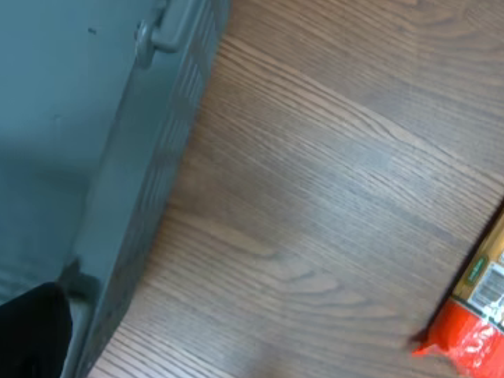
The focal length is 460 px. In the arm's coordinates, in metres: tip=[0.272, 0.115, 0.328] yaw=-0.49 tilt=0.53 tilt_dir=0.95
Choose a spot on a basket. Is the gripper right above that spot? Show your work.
Basket: pixel (41, 3)
Going straight down, the gripper lands at: (273, 208)
Offset right in the picture ≈ -0.215 m
Offset up in the picture ≈ 0.187 m
Picture right, in the arm's axes = (cos(yaw), sin(yaw)) = (cos(-0.49), sin(-0.49)) = (0.882, -0.471)
Picture up, in the arm's axes = (-sin(yaw), cos(yaw)) = (0.471, 0.882)
Move = offset right · picture right + offset up · picture up = -0.215 · (0.882, -0.471) + 0.187 · (0.471, 0.882) = (-0.102, 0.266) m
Target = tip + move = (0.272, 0.115) + (-0.102, 0.266) = (0.170, 0.381) m
Distance to move = √((-0.102)² + 0.266²) = 0.285 m
Lined up (within 0.02 m)? 0.285 ≥ 0.02, so no
